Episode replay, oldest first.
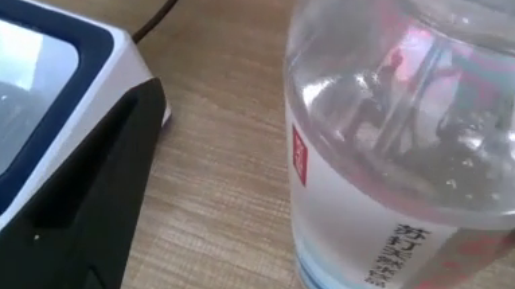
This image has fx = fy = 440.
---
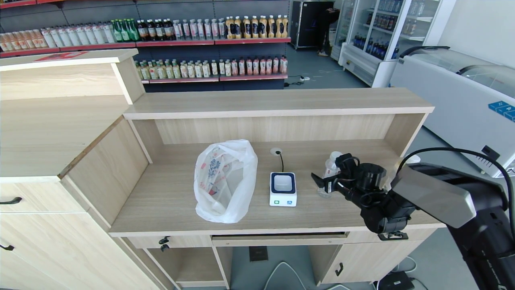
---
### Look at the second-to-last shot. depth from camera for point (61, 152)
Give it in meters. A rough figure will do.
~0.18 m

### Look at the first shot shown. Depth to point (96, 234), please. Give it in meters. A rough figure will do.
~0.09 m

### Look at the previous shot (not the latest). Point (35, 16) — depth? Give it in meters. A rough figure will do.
~0.21 m

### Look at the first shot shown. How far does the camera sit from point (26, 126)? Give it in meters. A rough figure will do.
~0.19 m

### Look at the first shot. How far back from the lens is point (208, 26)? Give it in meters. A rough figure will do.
~0.28 m

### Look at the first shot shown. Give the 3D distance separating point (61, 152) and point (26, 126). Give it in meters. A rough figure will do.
~0.02 m

